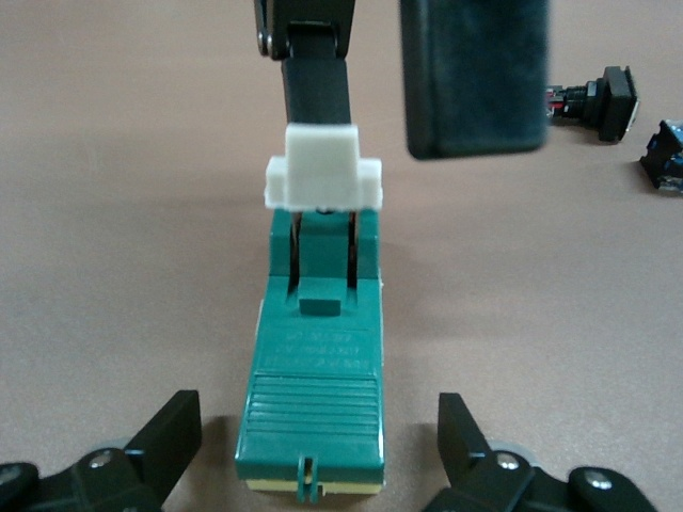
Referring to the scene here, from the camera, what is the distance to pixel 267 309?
149 millimetres

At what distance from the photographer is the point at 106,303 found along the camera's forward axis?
0.19 m

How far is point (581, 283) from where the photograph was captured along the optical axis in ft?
0.65

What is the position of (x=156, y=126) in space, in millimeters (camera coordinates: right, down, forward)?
(-134, -95, 292)

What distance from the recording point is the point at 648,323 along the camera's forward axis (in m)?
0.18

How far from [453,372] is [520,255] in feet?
0.26

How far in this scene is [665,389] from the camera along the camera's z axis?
161 millimetres

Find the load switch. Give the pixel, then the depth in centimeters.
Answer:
(315, 395), 12.8 centimeters

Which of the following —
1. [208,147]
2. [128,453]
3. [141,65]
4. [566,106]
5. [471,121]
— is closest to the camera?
[471,121]

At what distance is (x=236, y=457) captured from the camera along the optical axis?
11.7cm

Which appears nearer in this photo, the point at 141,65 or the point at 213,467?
the point at 213,467

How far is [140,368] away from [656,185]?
0.985 ft

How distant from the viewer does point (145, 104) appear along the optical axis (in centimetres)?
31.5

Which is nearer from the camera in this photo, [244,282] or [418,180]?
[244,282]

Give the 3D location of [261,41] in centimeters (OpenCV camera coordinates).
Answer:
(-3.1, -8.2, 15.4)

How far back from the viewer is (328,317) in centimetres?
14.7

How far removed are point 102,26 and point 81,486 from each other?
19.18 inches

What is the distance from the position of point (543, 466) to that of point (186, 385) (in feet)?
0.44
